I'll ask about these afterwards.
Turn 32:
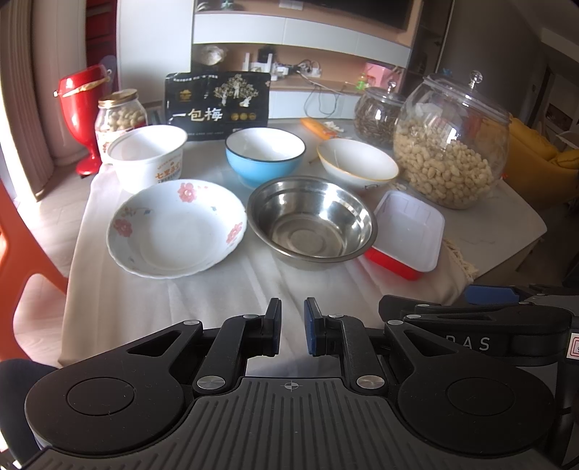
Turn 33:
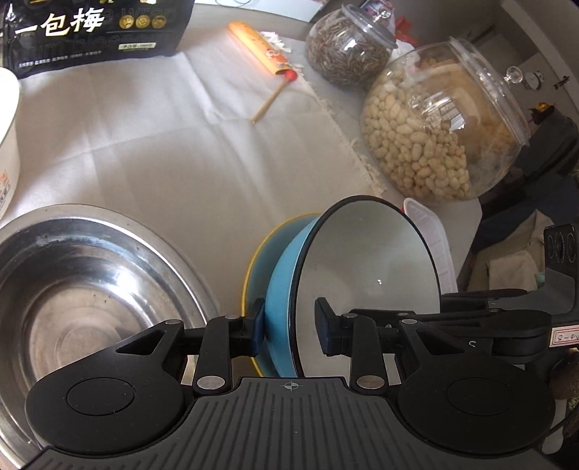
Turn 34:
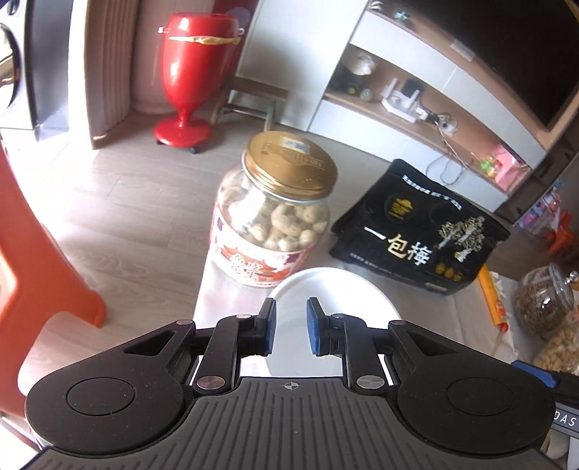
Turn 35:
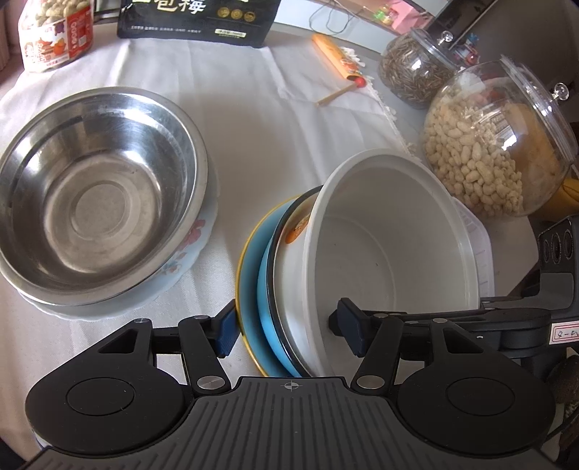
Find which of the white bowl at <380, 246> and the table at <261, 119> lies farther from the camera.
The table.
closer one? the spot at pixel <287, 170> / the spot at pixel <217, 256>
The spot at pixel <217, 256>.
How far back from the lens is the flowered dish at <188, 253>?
16.5 centimeters.
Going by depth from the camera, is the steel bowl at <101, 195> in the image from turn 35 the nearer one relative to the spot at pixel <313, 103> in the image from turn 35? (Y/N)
Y.
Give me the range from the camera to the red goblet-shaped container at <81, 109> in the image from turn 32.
84.1 centimeters.
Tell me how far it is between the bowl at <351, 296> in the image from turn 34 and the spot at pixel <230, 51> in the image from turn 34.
91.6 centimeters.
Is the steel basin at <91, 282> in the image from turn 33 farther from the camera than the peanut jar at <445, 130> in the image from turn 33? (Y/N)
N.
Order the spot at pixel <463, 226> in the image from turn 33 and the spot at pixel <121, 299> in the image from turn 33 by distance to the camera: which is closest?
The spot at pixel <121, 299> in the image from turn 33.
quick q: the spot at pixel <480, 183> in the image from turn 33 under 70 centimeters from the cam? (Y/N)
Y.
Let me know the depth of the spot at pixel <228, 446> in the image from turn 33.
4.0 centimeters.
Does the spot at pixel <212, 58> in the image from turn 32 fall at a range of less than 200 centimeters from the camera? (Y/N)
Y.
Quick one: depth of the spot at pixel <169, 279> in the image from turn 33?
14.4 centimeters.
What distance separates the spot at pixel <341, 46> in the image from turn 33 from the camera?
38.3 centimeters.
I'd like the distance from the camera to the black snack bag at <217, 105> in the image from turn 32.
54.0 centimeters.
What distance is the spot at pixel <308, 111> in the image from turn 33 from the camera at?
36.7 centimeters.
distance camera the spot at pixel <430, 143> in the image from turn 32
46.6 centimeters.
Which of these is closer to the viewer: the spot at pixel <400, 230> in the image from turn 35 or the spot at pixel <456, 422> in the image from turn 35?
The spot at pixel <456, 422> in the image from turn 35.
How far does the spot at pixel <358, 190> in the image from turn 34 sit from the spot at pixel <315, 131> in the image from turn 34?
45.2 centimeters.
